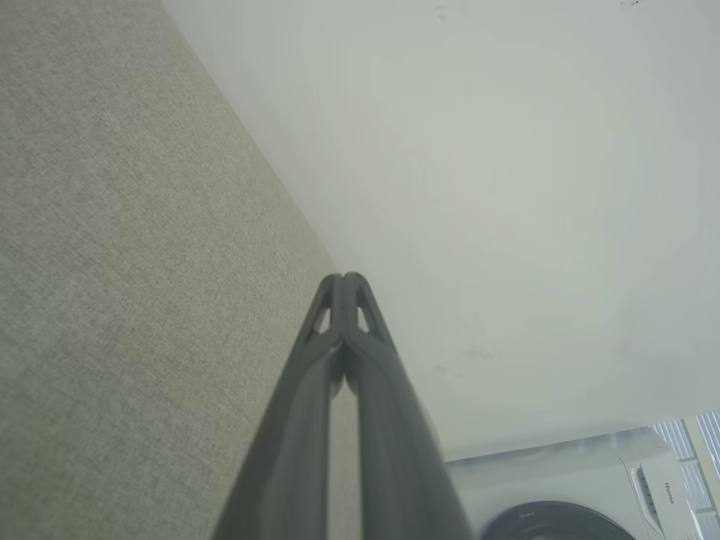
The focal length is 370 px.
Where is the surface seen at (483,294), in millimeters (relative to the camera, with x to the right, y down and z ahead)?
(258, 49, 772)

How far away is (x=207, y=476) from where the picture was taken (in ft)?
0.637

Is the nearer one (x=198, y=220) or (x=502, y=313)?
(x=198, y=220)

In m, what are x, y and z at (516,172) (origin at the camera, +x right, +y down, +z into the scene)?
(0.265, -0.166, 0.618)

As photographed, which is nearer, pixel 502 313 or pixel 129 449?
pixel 129 449

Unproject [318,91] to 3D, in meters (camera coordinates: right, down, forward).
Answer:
(-0.063, -0.274, 0.551)

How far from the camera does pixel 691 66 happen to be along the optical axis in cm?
49.2

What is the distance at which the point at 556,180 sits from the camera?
62.5 cm

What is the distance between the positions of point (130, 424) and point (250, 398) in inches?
3.14

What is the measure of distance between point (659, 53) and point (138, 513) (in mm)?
736

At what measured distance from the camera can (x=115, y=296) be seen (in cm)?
17.7

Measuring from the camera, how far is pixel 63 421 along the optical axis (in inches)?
5.63

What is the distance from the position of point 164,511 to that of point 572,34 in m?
0.677

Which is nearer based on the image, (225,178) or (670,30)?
(225,178)

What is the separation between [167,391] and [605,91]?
2.211 feet

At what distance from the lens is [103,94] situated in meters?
0.208

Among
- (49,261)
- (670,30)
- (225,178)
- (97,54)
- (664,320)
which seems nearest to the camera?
(49,261)

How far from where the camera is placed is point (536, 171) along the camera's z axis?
616mm

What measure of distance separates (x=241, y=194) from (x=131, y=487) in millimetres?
220

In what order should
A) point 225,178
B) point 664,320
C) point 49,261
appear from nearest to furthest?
point 49,261 < point 225,178 < point 664,320

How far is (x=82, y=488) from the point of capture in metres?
0.143

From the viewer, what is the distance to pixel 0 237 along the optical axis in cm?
14.0

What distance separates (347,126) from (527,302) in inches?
20.43
